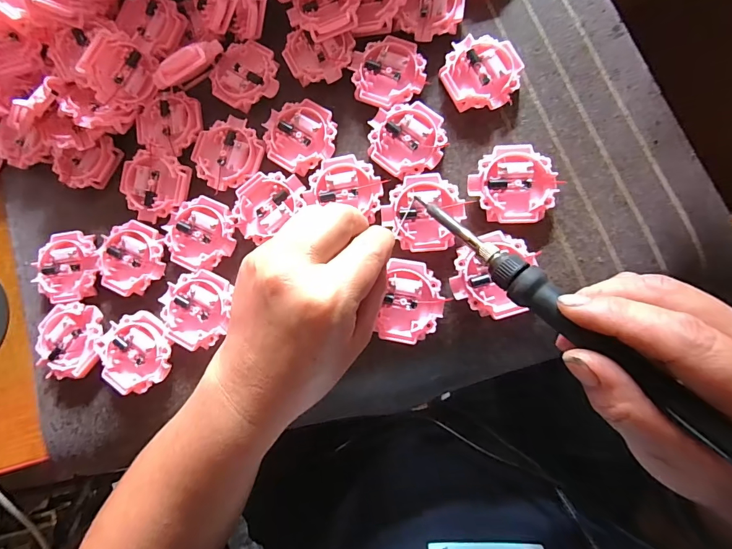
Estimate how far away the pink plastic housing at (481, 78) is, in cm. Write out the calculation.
Edges: (439, 69), (523, 69)
True size ≈ 6.1 cm
Size in the image = 523 − 439 = 84 px
Focal length ≈ 380 px
Depth = focal length × true size ÷ size in the image = 380 × 6.1 ÷ 84 = 27.6 cm
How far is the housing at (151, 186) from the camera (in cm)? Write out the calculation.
Edges: (155, 151), (155, 223)
True size ≈ 5.4 cm
Size in the image = 223 − 151 = 72 px
Depth = focal length × true size ÷ size in the image = 380 × 5.4 ÷ 72 = 28.5 cm
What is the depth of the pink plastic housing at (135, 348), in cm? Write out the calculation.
Edges: (138, 311), (138, 394)
True size ≈ 5.9 cm
Size in the image = 394 − 311 = 83 px
Depth = focal length × true size ÷ size in the image = 380 × 5.9 ÷ 83 = 27.0 cm
